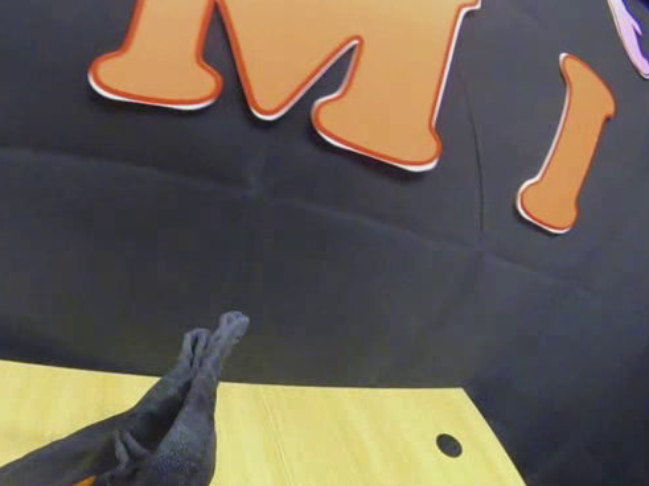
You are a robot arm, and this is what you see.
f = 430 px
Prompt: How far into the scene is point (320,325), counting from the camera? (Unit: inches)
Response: Depth: 20.8 in.

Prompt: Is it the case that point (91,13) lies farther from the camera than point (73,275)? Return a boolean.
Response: false

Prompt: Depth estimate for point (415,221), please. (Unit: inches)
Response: Its depth is about 19.1 in.

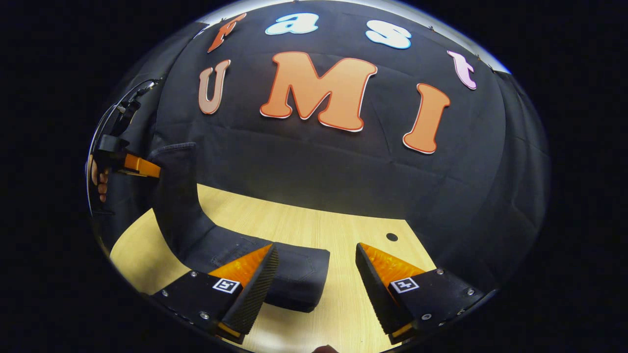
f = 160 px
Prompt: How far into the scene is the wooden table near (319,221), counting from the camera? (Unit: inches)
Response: Depth: 23.7 in.

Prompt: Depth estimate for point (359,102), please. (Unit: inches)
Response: Its depth is about 17.5 in.

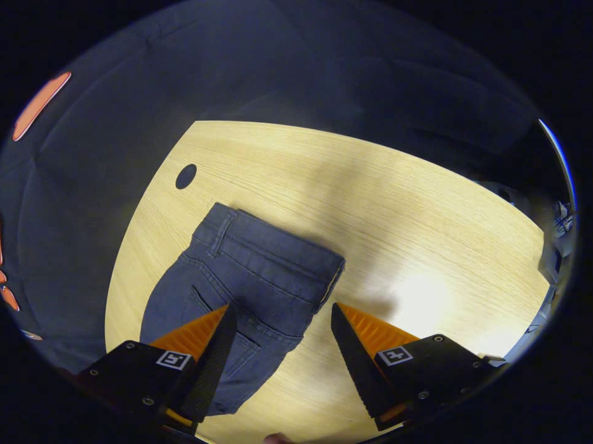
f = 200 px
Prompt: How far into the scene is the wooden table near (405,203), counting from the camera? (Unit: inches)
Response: Depth: 7.4 in.

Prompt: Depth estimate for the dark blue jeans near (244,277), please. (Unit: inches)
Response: Its depth is about 7.0 in.

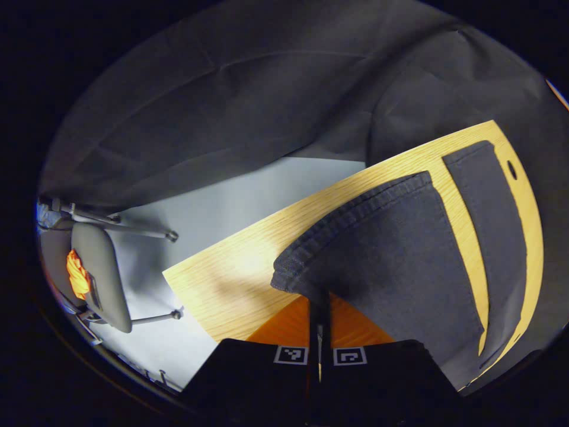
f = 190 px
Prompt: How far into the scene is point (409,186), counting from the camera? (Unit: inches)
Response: Depth: 5.8 in.

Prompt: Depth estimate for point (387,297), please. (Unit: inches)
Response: Its depth is about 5.3 in.

